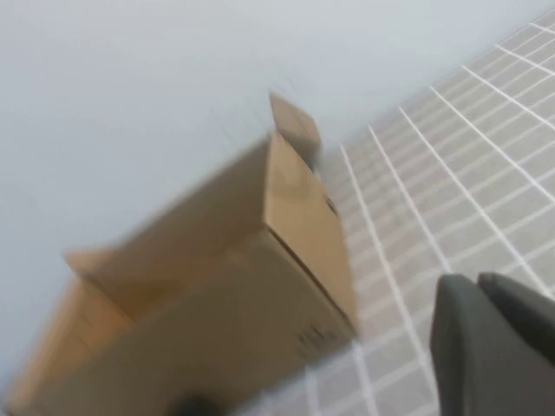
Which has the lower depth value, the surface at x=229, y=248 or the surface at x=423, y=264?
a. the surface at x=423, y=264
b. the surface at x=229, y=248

a. the surface at x=423, y=264

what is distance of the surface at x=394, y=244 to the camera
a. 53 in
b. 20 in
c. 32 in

b. 20 in

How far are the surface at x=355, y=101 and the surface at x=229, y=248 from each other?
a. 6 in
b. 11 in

b. 11 in

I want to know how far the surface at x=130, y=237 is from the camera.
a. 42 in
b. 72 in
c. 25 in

c. 25 in

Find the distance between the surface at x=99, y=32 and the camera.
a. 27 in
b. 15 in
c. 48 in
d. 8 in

a. 27 in

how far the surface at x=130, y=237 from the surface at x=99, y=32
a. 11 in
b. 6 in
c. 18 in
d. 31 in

a. 11 in

